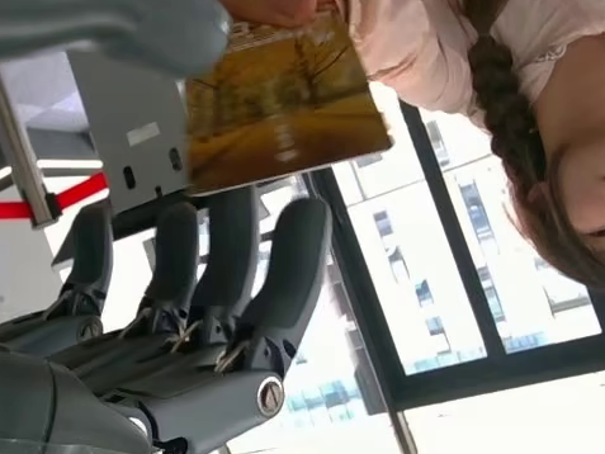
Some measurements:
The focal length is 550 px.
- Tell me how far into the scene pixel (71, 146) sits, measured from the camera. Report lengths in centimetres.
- 347.8 cm.
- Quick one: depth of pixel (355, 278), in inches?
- Looks like 135.7 in.
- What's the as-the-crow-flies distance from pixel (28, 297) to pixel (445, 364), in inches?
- ~96.5 in
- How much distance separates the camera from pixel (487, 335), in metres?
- Approximately 3.334 m.
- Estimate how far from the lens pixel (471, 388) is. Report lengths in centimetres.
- I'd say 334.3 cm.
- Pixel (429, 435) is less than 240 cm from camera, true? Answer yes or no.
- no
